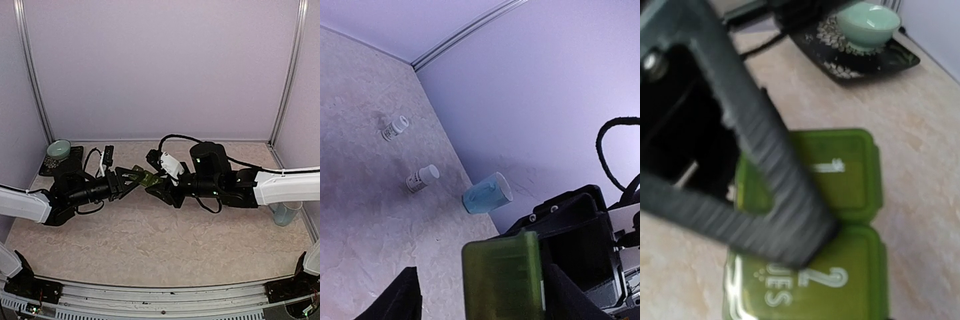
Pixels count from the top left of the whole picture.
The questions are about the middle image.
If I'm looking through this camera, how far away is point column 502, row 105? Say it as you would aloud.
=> Seven hundred forty-four millimetres
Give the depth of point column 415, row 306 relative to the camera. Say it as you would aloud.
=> Eighty-six millimetres
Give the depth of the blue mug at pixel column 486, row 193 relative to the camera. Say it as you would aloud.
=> Five hundred sixty-one millimetres
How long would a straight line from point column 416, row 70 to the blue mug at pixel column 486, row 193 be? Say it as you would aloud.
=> Five hundred forty-six millimetres
